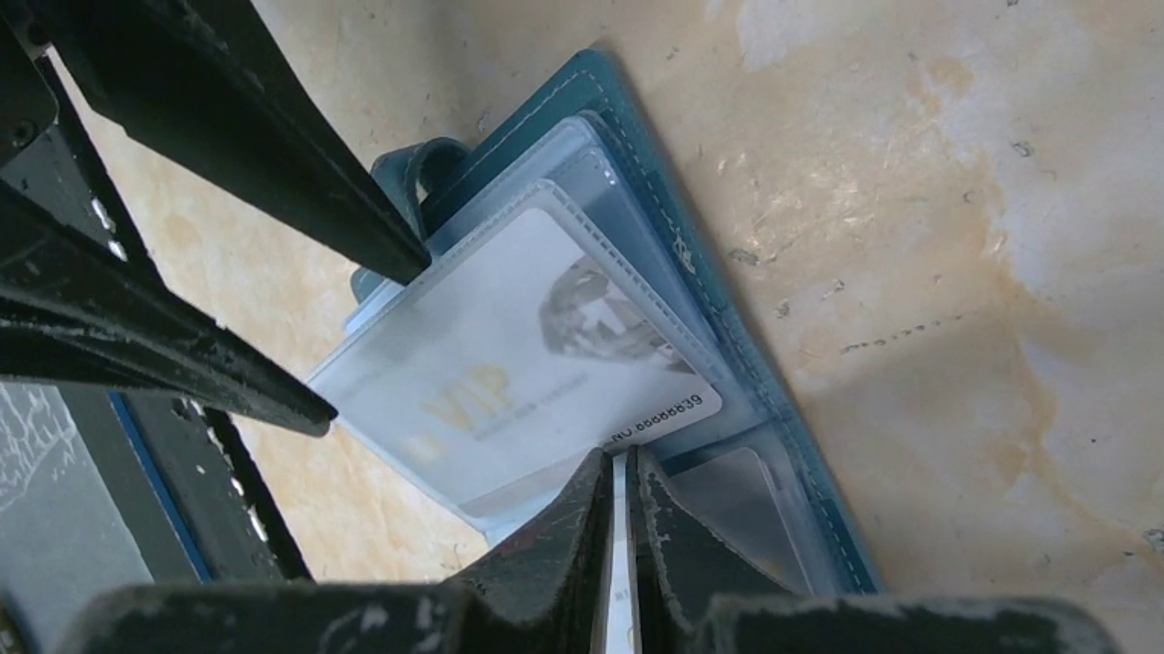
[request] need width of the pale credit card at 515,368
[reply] 4.9 cm or so.
